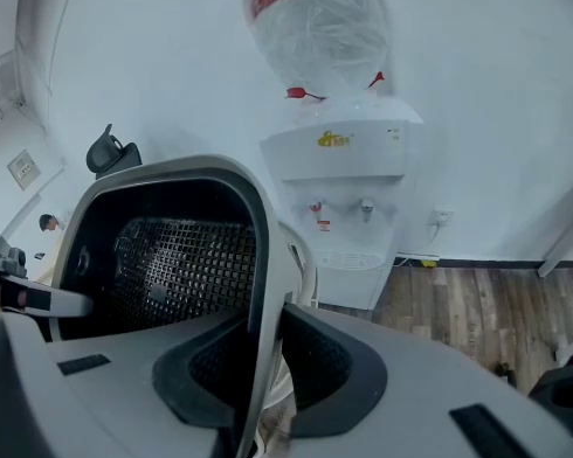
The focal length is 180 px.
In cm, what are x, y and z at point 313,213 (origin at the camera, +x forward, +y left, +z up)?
(44.5, -7.0, 4.0)

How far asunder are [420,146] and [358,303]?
671mm

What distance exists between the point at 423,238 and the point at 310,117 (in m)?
0.749

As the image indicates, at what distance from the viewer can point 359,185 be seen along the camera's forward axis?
0.333m

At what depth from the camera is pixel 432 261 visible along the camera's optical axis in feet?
2.505

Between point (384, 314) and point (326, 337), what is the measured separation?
33.66 inches

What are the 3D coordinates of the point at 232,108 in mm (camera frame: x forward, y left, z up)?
(540, 192, 439)

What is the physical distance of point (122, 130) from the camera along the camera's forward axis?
0.770m

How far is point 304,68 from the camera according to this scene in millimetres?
244

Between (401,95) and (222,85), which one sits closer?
(401,95)

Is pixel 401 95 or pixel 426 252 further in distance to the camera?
pixel 426 252

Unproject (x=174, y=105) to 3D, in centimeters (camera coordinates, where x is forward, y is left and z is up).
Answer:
(58.2, 48.2, 53.9)

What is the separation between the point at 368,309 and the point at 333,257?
40.8 cm

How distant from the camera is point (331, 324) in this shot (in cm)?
7.7

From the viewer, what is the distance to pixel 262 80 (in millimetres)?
440

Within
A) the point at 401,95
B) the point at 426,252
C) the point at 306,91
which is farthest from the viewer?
the point at 426,252

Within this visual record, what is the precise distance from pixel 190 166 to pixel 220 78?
607mm

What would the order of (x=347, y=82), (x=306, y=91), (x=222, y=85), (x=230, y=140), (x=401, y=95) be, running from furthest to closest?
(x=230, y=140) → (x=222, y=85) → (x=401, y=95) → (x=306, y=91) → (x=347, y=82)

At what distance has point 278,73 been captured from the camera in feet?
0.955

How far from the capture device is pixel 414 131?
0.714 ft

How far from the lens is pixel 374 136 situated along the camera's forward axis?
0.797ft

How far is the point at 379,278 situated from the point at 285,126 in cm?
52.0

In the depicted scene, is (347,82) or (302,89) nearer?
(347,82)
